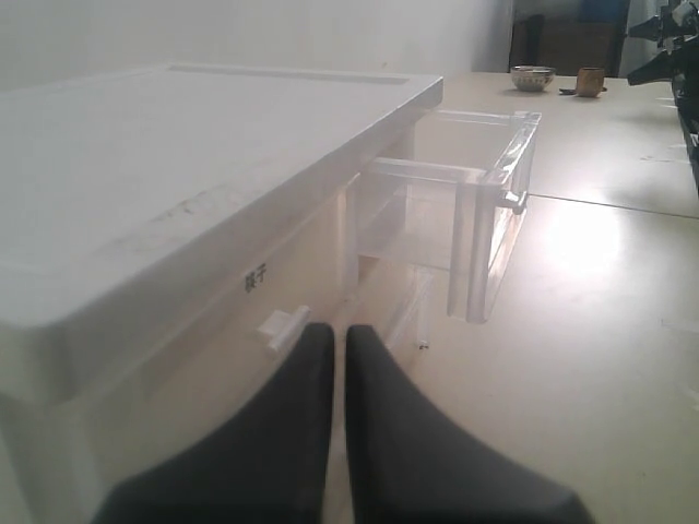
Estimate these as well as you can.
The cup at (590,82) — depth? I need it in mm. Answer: 1693 millimetres
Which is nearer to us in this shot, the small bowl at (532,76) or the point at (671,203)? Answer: the point at (671,203)
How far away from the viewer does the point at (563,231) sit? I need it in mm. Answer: 723 millimetres
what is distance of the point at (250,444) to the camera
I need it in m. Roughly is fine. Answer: 0.07 metres
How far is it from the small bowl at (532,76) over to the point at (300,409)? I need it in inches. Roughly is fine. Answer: 75 inches
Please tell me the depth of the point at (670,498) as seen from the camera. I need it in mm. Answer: 347 millimetres
